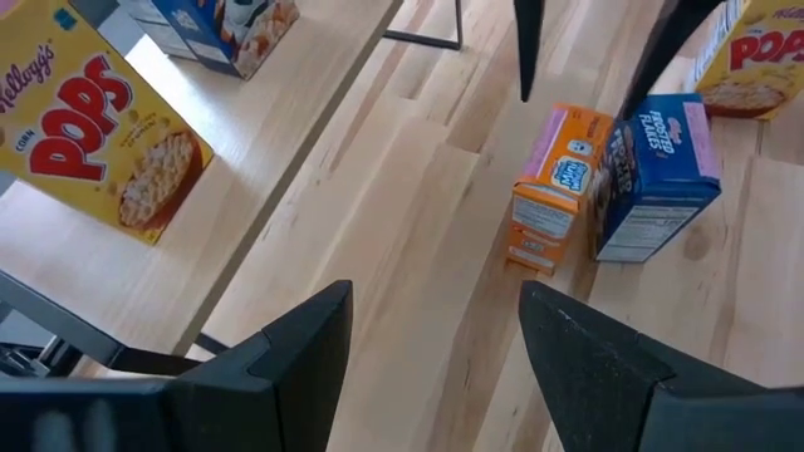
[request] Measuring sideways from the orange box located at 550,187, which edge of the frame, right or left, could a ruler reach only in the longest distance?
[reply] left
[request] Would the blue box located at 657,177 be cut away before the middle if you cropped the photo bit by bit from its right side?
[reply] yes
